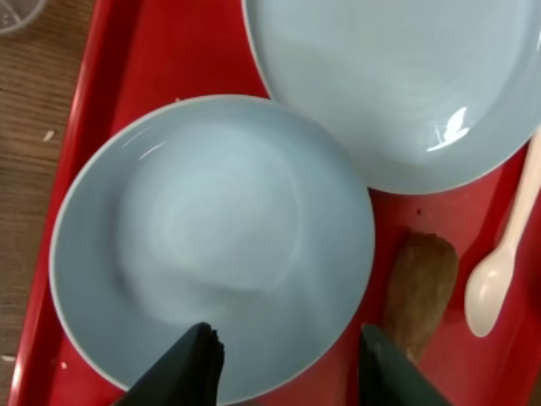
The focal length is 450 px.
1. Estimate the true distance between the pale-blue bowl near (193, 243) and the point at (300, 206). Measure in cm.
5.3 cm.
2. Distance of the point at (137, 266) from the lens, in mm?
199 mm.
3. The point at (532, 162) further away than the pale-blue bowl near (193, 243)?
Yes.
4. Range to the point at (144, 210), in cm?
19.4 cm.
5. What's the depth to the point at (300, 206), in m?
0.213 m.
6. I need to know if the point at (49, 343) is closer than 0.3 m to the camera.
Yes.
